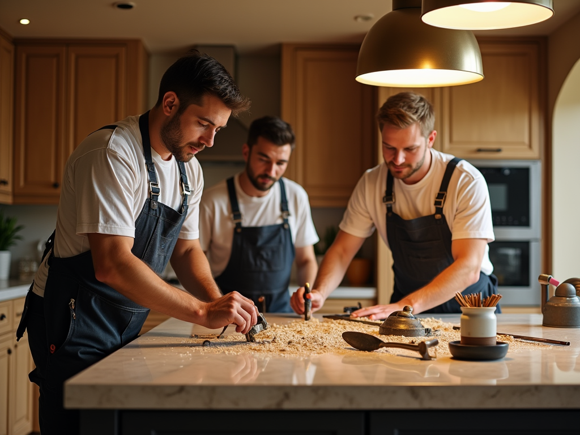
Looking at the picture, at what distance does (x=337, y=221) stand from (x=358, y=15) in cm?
156

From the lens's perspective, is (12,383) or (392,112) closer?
(392,112)

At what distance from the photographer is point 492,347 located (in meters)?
1.33

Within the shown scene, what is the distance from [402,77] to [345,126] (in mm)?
2000

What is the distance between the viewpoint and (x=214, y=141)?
4.11m

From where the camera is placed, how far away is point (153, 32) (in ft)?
13.0

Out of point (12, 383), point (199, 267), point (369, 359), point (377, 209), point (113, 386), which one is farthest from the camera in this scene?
point (12, 383)

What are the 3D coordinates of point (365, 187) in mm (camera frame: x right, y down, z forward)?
(330, -131, 2602)

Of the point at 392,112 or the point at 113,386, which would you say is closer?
the point at 113,386

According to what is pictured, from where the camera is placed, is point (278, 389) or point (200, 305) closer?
point (278, 389)

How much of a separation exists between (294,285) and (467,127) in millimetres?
1568

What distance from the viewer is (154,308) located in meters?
1.56

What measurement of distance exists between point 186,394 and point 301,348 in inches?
17.4

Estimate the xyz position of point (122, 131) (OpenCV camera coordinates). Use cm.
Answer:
(-48, -25, 171)

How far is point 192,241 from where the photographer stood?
2082 mm

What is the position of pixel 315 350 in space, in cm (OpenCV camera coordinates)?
(6, 33, 147)

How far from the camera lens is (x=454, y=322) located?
1.99 metres

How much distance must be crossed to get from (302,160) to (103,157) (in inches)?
103

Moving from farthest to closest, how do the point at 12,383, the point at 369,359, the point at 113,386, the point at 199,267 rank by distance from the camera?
the point at 12,383 > the point at 199,267 > the point at 369,359 > the point at 113,386

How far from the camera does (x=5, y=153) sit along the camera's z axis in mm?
4004

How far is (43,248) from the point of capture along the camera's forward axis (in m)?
4.31

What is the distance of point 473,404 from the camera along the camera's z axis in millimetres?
1104

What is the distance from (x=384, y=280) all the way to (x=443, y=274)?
173 centimetres
